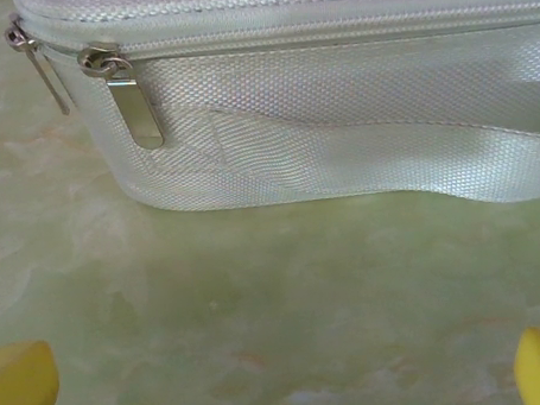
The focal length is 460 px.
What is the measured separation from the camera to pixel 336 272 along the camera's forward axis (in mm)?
170

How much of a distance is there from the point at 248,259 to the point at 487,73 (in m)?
0.104

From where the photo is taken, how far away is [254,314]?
0.164 meters

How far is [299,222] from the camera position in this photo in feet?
0.606

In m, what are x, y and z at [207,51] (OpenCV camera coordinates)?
(-0.017, -0.040, 0.121)

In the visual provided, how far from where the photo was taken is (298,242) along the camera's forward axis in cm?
17.9

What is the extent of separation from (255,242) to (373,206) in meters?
0.049

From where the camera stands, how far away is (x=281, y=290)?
6.64 inches

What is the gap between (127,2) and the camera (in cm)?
11.7

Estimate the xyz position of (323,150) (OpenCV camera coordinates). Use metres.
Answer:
(0.017, -0.017, 0.146)

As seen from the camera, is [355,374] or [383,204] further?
[383,204]

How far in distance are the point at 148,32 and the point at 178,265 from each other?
3.61 inches

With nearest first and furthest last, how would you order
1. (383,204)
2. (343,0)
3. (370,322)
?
(343,0) → (370,322) → (383,204)

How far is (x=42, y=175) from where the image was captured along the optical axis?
21.6 cm

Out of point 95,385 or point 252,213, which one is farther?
point 252,213

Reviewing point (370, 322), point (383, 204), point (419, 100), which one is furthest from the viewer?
point (383, 204)

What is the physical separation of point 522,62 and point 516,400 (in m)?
0.099

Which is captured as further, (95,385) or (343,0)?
(95,385)

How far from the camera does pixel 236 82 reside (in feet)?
0.426

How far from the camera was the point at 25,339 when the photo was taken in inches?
6.62

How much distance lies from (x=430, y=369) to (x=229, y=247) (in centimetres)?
8.2

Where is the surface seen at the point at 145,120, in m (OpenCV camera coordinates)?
(-0.039, -0.026, 0.143)

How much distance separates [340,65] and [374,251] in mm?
76
